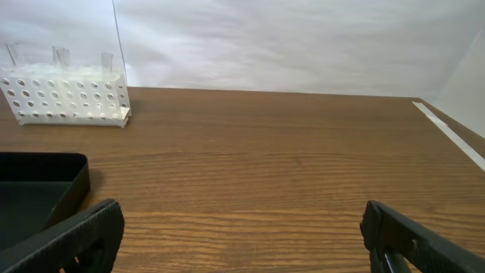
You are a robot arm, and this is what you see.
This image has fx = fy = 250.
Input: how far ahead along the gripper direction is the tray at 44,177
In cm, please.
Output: Close to 15.1 centimeters.
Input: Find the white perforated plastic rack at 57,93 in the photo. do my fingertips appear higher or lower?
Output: In the photo, the fingertips appear lower than the white perforated plastic rack at 57,93.
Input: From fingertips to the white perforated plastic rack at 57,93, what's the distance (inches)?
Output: The gap is 17.5 inches.
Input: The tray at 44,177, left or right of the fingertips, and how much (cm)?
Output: 26.6 centimeters left, more or less.
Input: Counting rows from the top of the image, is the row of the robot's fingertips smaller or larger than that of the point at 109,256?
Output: The row number is smaller for the robot's fingertips.
